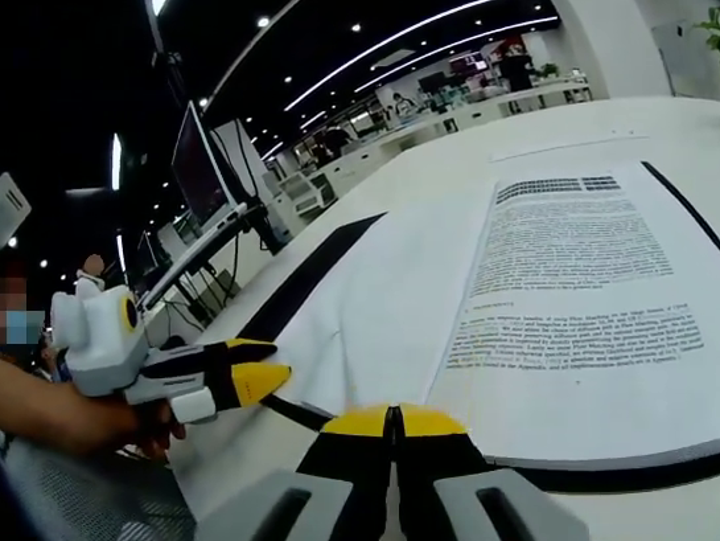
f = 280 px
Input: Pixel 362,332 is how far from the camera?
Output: 0.190 meters
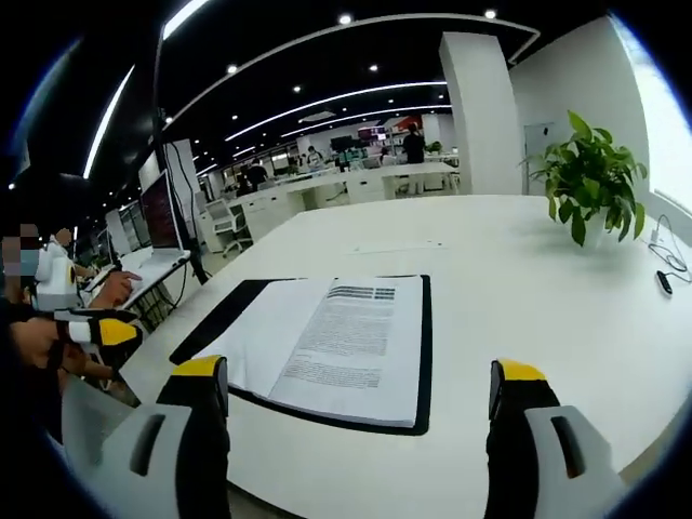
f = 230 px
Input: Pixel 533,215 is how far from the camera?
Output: 0.643 meters
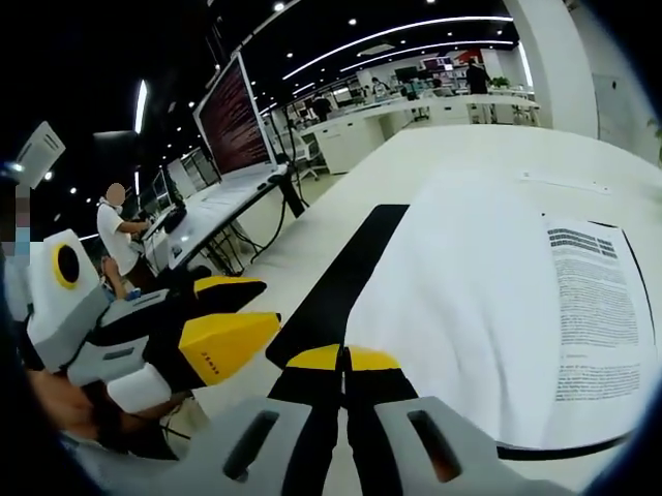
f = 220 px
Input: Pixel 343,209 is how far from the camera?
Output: 0.442 meters
